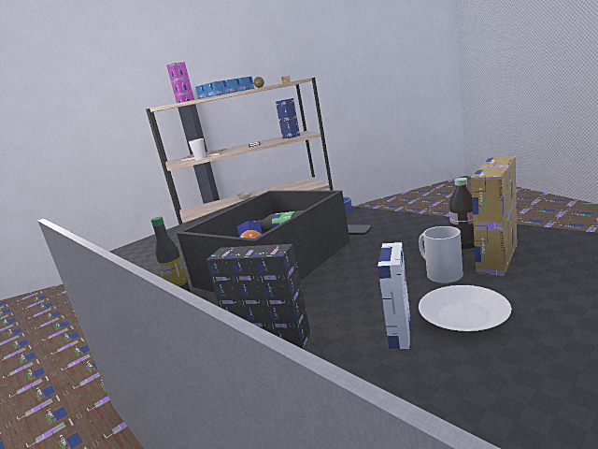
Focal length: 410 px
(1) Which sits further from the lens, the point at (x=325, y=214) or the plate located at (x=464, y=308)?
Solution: The point at (x=325, y=214).
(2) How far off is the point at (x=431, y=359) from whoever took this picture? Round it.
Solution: 71 cm.
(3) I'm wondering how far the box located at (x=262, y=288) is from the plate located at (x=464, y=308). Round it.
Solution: 41 cm.
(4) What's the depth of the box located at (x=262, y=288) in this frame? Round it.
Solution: 78 cm.
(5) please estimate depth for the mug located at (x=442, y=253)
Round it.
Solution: 93 cm.
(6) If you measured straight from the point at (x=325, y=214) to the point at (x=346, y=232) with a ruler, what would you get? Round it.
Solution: 13 cm.
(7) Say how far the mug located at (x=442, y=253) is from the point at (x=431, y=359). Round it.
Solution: 29 cm.
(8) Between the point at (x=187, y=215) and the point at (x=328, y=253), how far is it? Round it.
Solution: 128 cm.
